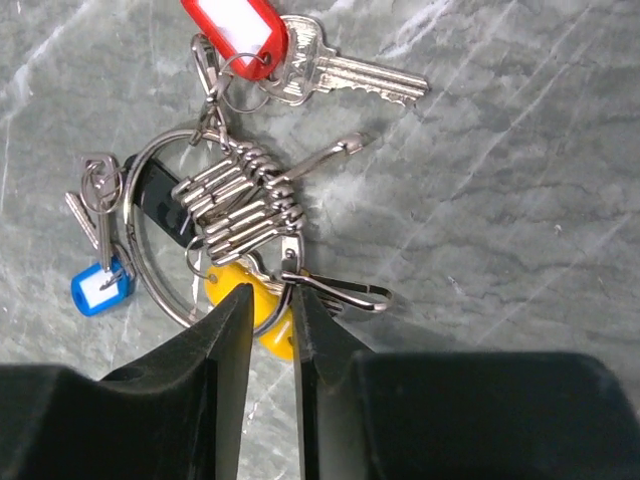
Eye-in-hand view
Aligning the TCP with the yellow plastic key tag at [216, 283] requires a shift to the left.
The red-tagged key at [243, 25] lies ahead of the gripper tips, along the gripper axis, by fifty-four millimetres.
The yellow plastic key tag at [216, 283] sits one hundred seventy millimetres from the camera.
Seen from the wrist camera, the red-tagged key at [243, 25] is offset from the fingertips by nine millimetres to the left.
